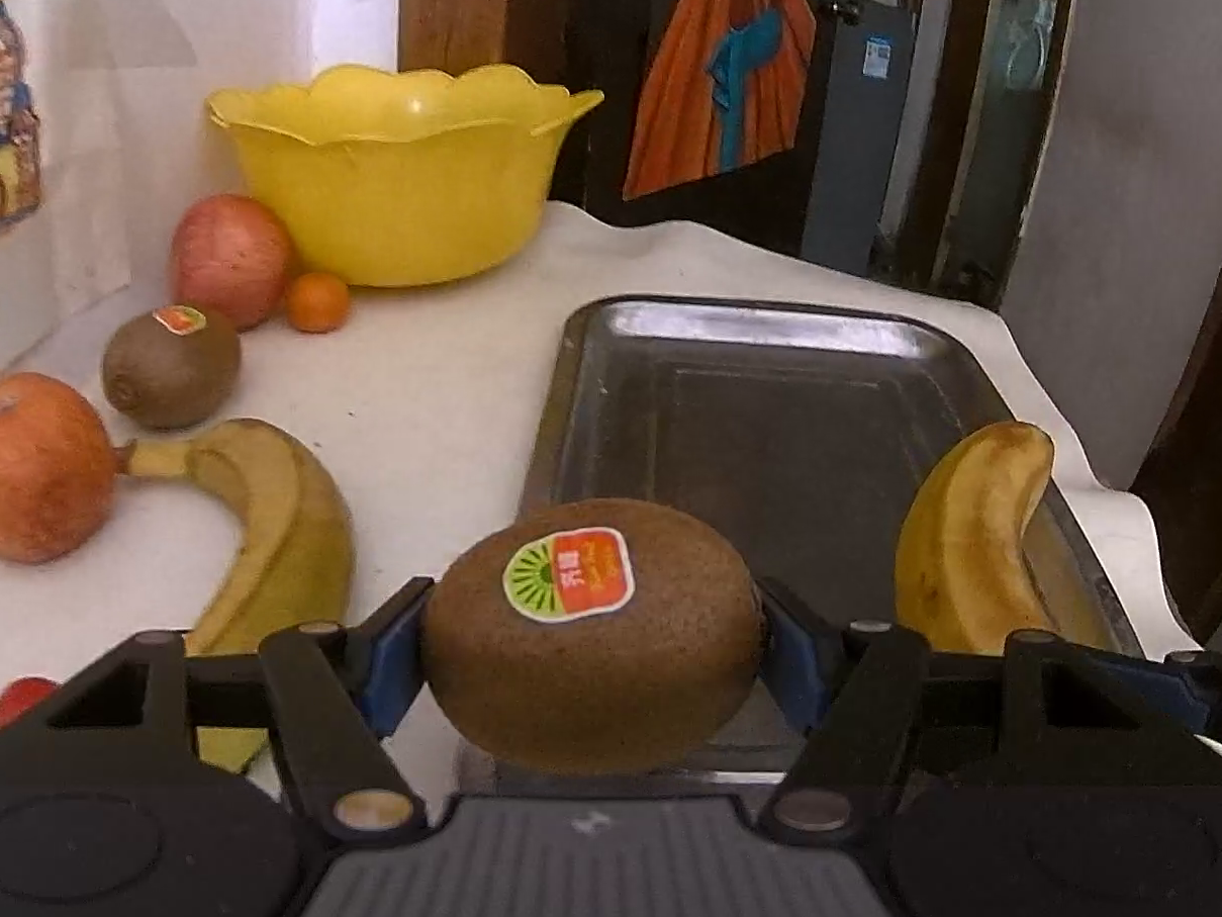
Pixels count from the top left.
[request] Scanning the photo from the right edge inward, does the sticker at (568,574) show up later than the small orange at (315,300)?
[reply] No
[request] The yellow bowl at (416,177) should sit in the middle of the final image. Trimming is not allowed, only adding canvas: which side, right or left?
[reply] Left
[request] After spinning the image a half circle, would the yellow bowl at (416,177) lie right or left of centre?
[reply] Right
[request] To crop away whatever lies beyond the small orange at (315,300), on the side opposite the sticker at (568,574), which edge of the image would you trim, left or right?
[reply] Left
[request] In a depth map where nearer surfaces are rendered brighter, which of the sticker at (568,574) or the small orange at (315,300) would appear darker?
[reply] The small orange
